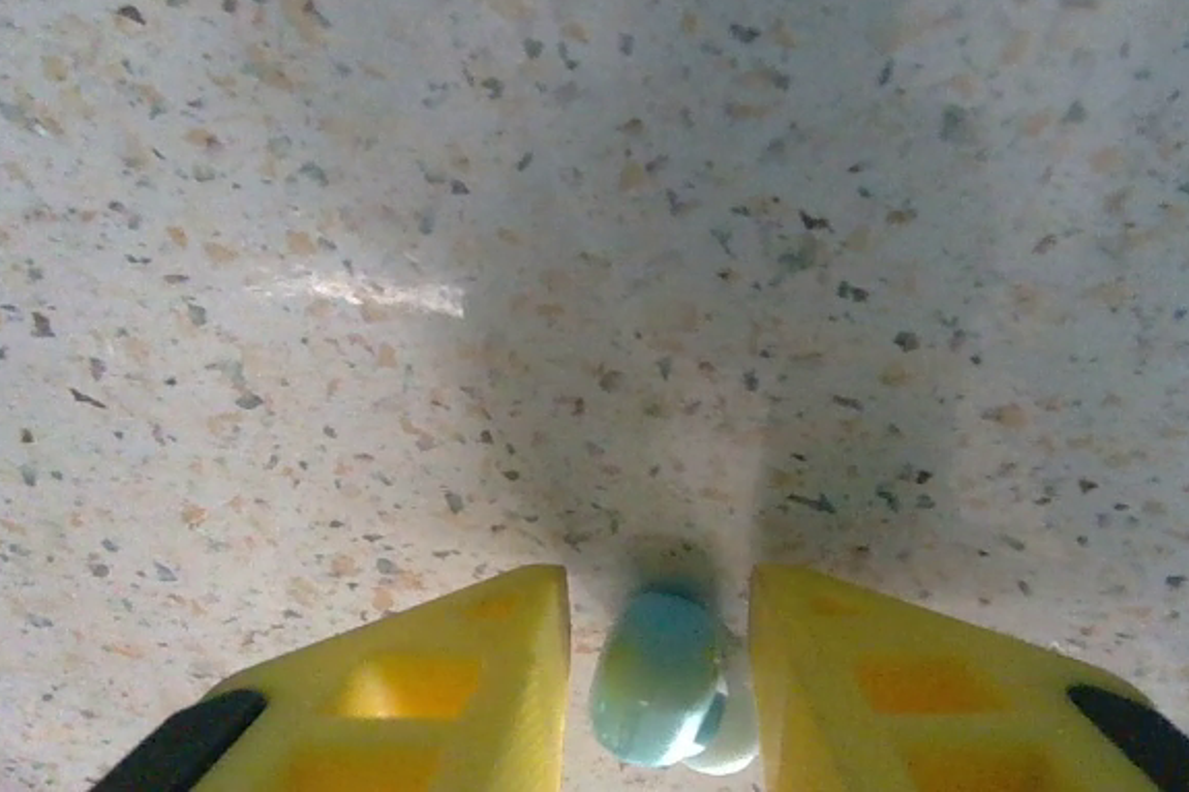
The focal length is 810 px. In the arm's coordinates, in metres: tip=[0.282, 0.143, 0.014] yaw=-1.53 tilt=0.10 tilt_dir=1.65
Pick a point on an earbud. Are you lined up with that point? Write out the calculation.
Earbud: pixel (660, 699)
Going straight down, the gripper lands at: (658, 604)
Gap right in the image ≈ 0.001 m
Gap up in the image ≈ -0.005 m
Image right, in the arm's axes = (cos(yaw), sin(yaw)) = (cos(-1.53), sin(-1.53)) = (0.041, -0.999)
Image up, in the arm's axes = (-sin(yaw), cos(yaw)) = (0.999, 0.041)
Move = gap right × image right + gap up × image up = 0.001 × (0.041, -0.999) + (-0.005) × (0.999, 0.041) = (-0.005, -0.001) m
Goal = tip + move = (0.282, 0.143) + (-0.005, -0.001) = (0.277, 0.142) m
Length of the move = √((-0.005)² + (-0.001)²) = 0.005 m
Lined up (within 0.02 m)? 0.005 < 0.02, so yes
